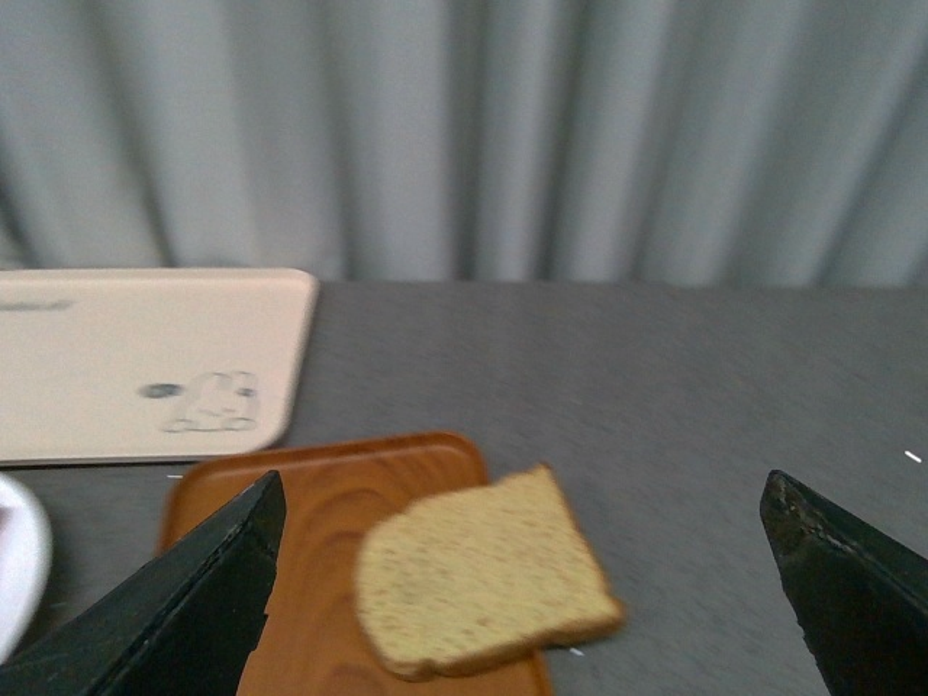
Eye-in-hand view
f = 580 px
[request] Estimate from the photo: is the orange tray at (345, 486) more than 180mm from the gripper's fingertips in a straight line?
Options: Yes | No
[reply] Yes
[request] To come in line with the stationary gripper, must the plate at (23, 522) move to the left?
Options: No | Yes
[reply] No
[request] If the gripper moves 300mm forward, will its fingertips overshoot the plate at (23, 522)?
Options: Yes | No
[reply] Yes
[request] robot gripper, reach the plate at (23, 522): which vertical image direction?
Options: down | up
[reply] down
